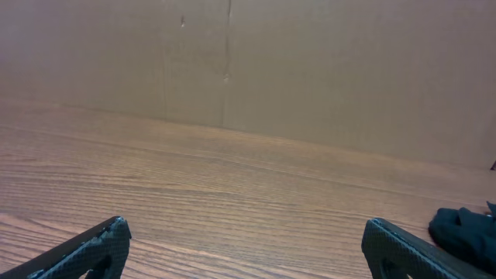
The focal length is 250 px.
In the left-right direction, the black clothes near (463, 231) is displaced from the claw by 31cm to the right.
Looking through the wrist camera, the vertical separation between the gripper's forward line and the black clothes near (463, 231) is 20cm down.
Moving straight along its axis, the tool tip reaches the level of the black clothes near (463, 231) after 20cm.
